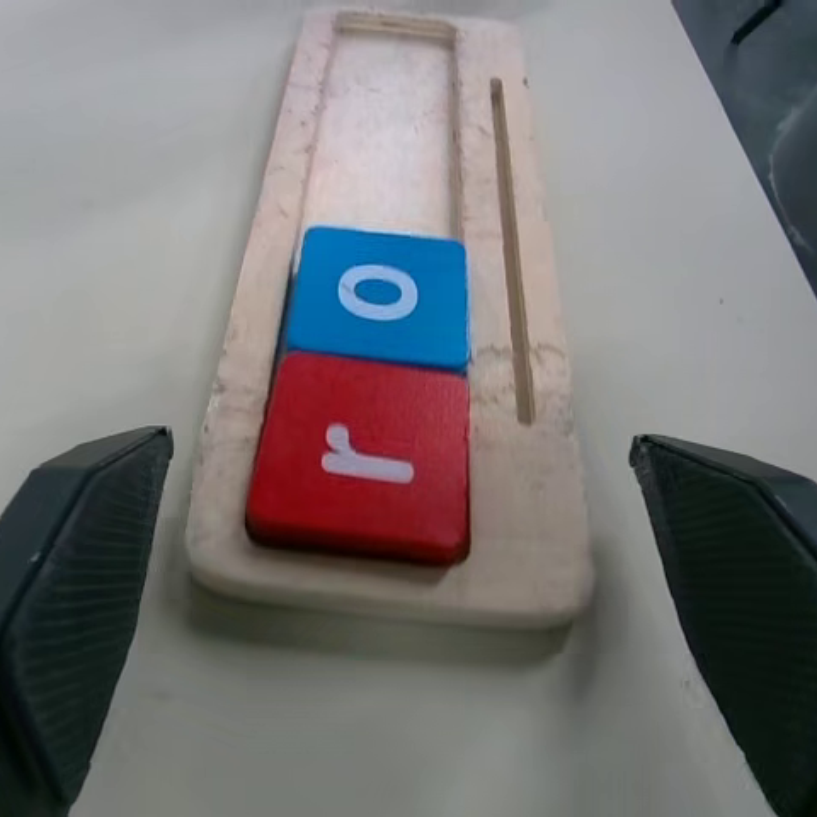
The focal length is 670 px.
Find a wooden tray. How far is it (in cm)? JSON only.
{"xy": [402, 128], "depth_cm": 15.0}
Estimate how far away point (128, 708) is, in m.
0.083
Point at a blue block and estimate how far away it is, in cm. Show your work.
Location: (380, 297)
Edge pixels: (295, 284), (466, 306)
Apparent span = sqrt((466 - 295)^2 + (306 - 284)^2) = 172 px
True span: about 2.8 cm
Depth = focal length * true span / apparent span = 670 * 2.8 / 172 = 10.9 cm
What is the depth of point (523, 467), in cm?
9.9
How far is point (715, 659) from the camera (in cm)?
8.2
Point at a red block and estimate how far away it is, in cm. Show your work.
Location: (361, 472)
Edge pixels: (259, 446), (467, 470)
Apparent span = sqrt((467 - 259)^2 + (470 - 446)^2) = 209 px
True span: about 2.9 cm
Depth = focal length * true span / apparent span = 670 * 2.9 / 209 = 9.3 cm
